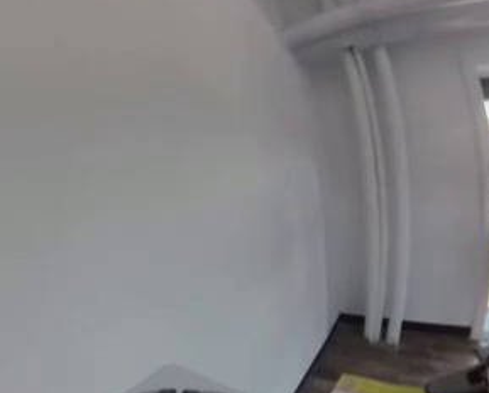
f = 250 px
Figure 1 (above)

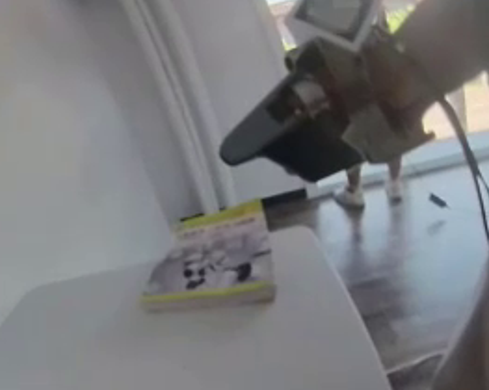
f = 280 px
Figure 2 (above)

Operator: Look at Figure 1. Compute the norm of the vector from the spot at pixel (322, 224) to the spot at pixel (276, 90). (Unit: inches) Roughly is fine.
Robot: It comes to 32 inches.
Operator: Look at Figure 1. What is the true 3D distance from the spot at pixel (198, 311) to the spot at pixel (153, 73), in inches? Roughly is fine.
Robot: Around 23 inches.
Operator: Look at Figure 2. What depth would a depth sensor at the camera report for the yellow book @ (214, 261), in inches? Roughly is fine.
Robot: Around 16 inches.
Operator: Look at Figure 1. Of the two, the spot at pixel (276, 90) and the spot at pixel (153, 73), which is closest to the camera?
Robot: The spot at pixel (153, 73) is closer to the camera.
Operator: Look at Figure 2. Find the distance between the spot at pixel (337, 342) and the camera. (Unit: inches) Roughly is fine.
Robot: The camera is 10 inches from the spot at pixel (337, 342).
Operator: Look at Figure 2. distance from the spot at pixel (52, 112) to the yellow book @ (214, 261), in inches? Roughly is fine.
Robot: Around 33 inches.
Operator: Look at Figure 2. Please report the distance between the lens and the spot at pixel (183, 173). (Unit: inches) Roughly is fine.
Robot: Its depth is about 78 inches.
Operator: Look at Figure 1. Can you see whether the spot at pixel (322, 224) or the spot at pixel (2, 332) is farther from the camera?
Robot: The spot at pixel (322, 224), I'd say.
